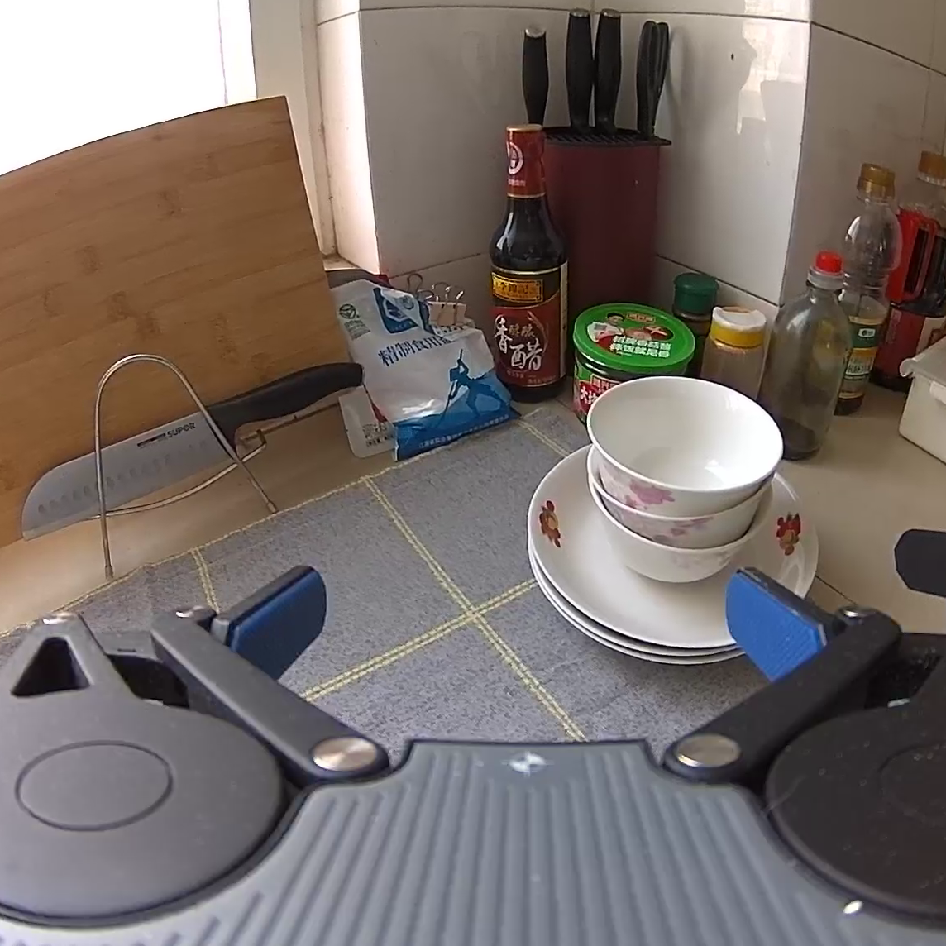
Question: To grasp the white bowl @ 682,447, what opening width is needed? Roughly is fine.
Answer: 4 in

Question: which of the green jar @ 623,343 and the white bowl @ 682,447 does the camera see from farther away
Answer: the green jar

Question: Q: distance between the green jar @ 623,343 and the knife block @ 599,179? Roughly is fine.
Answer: 6 in

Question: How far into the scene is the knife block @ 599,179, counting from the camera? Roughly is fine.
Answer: 20 in

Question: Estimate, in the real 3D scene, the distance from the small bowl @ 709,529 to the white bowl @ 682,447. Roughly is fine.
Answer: 3 in

